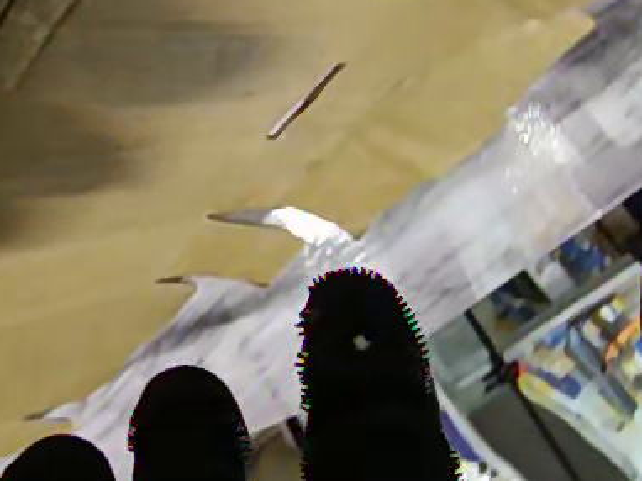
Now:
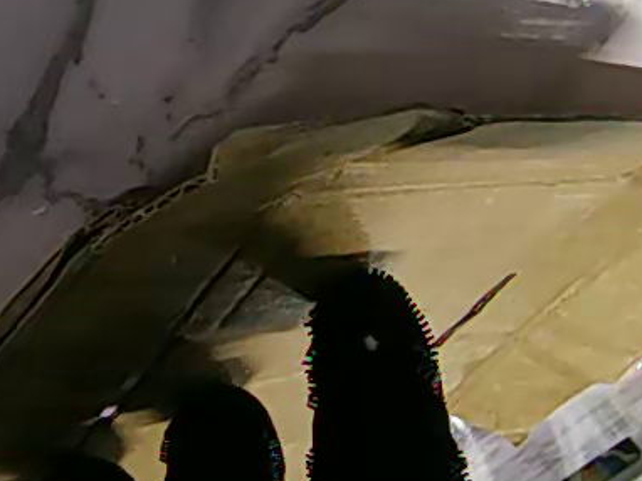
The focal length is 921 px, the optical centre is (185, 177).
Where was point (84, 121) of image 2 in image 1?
out of view
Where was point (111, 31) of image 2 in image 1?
out of view
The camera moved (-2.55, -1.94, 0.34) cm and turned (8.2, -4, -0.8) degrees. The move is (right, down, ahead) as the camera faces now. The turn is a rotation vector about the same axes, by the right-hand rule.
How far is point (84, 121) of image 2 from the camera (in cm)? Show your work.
In image 1: out of view, so can't triangulate
Depth by eye ≈ 9.7 cm
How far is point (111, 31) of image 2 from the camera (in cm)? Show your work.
In image 1: out of view, so can't triangulate
Depth by eye ≈ 8.9 cm
